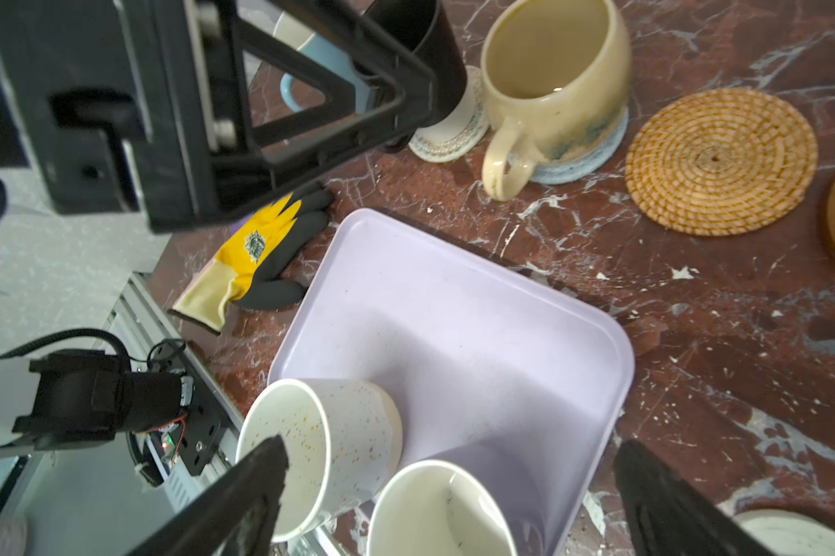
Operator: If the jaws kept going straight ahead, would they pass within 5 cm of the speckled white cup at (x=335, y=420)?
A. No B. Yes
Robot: A
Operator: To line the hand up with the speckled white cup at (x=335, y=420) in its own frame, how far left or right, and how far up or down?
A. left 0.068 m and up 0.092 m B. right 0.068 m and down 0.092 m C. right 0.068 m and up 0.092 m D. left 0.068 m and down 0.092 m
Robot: D
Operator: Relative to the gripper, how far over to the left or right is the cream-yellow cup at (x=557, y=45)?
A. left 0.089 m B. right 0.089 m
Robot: B
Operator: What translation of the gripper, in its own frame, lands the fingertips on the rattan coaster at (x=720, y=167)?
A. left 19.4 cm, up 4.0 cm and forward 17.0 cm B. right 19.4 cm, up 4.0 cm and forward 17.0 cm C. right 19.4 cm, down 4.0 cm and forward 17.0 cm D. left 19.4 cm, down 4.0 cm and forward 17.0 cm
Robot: B
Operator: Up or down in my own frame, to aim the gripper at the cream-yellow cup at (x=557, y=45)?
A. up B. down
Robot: A
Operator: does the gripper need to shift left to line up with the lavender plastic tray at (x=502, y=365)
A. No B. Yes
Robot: A
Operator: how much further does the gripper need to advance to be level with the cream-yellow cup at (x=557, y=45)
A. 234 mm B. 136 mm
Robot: A
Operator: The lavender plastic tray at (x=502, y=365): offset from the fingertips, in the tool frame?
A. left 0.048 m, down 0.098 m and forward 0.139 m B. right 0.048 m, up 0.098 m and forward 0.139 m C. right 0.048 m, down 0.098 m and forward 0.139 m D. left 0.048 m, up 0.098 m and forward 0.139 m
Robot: C
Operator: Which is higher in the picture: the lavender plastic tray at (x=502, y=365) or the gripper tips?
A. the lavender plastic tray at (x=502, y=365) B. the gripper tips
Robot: A
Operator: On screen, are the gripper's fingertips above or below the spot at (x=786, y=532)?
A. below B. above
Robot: B
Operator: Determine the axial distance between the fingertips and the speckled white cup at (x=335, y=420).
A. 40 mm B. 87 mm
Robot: B
